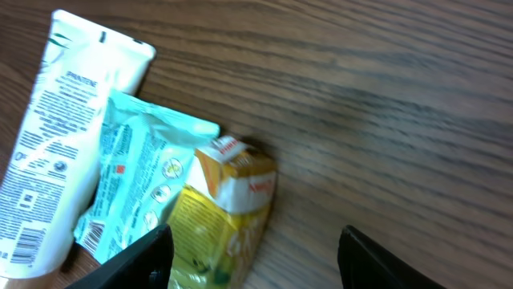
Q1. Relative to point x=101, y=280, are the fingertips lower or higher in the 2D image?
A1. In the 2D image, the fingertips appear higher than point x=101, y=280.

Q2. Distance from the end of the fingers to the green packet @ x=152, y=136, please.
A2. Around 102 millimetres, I'd say.

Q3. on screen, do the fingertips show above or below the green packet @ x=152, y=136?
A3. The fingertips appear below the green packet @ x=152, y=136 in the 2D image.

